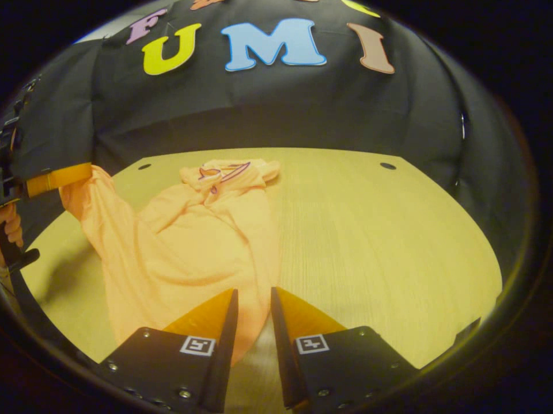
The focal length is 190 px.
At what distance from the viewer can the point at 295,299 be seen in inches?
4.78

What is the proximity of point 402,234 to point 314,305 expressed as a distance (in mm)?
193

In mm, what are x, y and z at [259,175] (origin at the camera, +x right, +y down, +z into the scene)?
(-31, -67, 343)

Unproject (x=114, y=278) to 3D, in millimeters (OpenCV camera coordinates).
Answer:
(-210, 107, 155)

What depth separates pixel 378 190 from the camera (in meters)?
0.360

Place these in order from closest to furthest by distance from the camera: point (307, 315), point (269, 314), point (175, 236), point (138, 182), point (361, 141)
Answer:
point (307, 315)
point (269, 314)
point (175, 236)
point (138, 182)
point (361, 141)

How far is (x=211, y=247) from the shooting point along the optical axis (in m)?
0.228

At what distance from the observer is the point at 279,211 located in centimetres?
30.1

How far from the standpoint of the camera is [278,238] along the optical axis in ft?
0.806

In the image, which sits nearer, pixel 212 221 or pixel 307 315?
pixel 307 315

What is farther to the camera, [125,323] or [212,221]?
[212,221]

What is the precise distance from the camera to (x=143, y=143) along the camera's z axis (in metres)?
0.645

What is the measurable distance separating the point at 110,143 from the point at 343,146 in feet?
3.721

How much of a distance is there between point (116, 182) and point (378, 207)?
769mm

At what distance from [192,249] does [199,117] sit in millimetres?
609

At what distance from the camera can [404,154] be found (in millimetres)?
577

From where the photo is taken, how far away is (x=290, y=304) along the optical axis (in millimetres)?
114

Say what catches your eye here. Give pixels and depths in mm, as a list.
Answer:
- wooden table [374,229]: 255 mm
- orange polo shirt [195,241]: 236 mm
